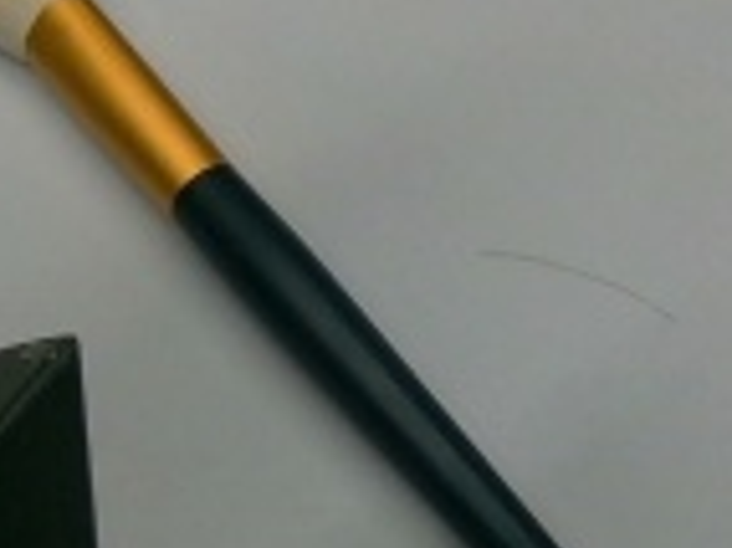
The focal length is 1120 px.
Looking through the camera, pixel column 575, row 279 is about 0.175 m away.
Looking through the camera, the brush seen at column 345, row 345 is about 0.160 m away.
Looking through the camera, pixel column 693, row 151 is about 0.187 m away.
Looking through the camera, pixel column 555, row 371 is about 0.166 m away.
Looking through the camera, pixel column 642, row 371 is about 0.166 m away.
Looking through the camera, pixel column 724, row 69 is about 0.196 m away.
